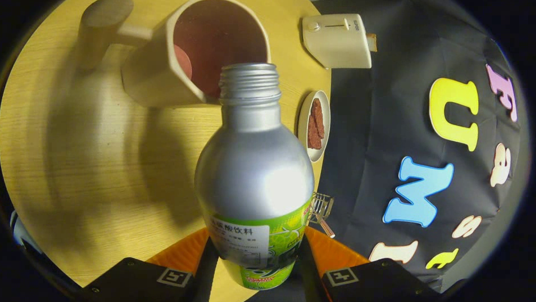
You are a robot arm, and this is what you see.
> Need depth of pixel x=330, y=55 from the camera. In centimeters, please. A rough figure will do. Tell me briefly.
The z-distance from the camera to pixel x=330, y=55 is 43 centimeters.
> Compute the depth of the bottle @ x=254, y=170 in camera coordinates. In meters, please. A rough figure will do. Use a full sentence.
The distance from the camera to the bottle @ x=254, y=170 is 0.07 meters.
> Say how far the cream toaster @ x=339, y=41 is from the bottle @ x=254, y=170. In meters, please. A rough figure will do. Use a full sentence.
The distance of the cream toaster @ x=339, y=41 from the bottle @ x=254, y=170 is about 0.47 meters.
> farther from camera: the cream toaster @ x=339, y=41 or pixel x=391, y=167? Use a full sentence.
Between pixel x=391, y=167 and the cream toaster @ x=339, y=41, the one that lies farther from the camera is pixel x=391, y=167.
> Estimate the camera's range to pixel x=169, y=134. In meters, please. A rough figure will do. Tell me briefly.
Looking through the camera, pixel x=169, y=134 is about 0.21 meters away.
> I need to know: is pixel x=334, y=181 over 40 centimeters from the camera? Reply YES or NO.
YES.
